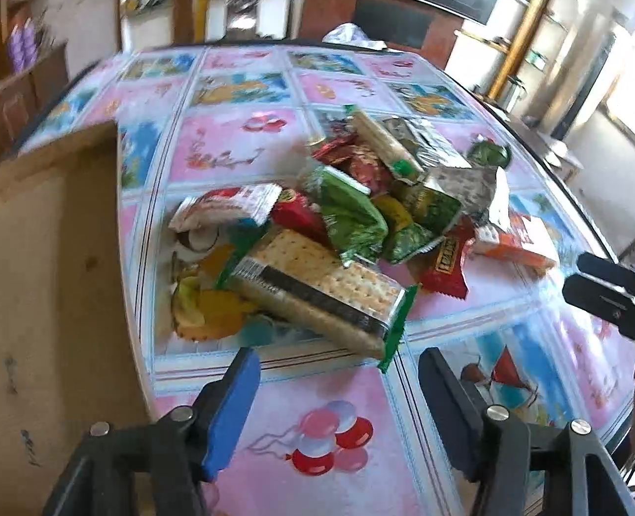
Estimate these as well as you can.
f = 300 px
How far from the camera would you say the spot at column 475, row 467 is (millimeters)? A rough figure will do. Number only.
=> 54
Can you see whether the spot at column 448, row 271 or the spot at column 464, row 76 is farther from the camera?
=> spot at column 464, row 76
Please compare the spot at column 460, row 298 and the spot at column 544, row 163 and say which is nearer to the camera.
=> spot at column 460, row 298
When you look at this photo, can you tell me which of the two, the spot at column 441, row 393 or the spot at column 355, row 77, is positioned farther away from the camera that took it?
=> spot at column 355, row 77
